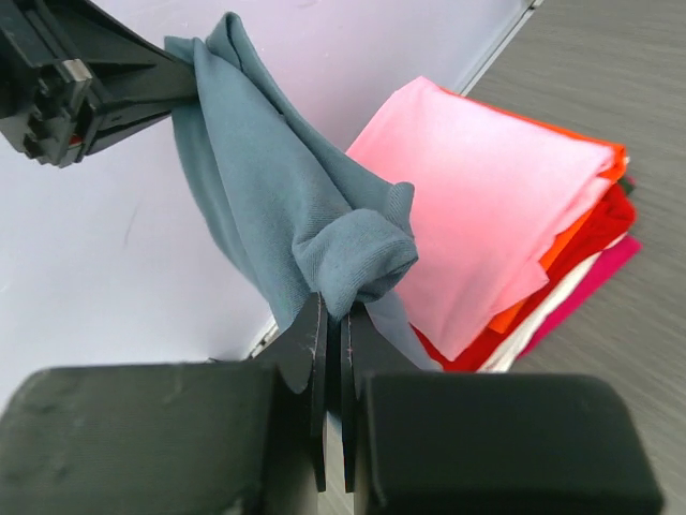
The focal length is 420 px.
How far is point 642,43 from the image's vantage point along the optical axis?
1.475 feet

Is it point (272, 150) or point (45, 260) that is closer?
point (272, 150)

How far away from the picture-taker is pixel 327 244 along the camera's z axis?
0.459 feet

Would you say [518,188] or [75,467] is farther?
[518,188]

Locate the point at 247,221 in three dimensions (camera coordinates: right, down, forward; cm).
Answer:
(-4.0, -1.5, 17.4)

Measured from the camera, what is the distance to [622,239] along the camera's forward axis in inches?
15.04

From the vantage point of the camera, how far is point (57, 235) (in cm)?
41.9

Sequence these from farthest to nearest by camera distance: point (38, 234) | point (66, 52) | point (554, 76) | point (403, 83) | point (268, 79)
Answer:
point (403, 83) > point (554, 76) > point (38, 234) > point (268, 79) > point (66, 52)

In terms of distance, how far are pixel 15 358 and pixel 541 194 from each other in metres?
0.560

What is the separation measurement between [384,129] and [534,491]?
425 millimetres

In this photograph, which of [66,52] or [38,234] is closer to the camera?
[66,52]

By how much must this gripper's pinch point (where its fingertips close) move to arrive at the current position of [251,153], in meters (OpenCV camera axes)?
(-0.039, -0.064, 0.037)

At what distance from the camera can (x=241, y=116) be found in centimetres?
20.5

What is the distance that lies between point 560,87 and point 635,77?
2.86 inches

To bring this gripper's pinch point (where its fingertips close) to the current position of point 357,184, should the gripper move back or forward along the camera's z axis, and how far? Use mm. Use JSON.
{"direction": "forward", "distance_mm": 55}

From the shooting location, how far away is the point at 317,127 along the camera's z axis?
0.529 metres

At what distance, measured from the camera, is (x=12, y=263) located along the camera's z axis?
408 mm

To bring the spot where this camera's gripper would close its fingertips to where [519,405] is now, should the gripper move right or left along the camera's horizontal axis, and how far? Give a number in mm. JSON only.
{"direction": "right", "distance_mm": 17}

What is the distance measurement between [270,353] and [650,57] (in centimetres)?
53.8

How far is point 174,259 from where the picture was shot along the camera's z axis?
1.674ft

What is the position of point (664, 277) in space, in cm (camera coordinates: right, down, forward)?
(27.7, 1.8, 36.0)

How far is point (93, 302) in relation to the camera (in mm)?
479

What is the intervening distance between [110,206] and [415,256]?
0.402 meters

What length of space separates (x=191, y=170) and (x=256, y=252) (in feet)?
0.437

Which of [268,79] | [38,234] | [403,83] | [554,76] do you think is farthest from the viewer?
[403,83]

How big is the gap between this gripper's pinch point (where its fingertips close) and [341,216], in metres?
0.034

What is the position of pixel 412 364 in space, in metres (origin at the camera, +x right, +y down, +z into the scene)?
(0.014, 0.023, 0.090)
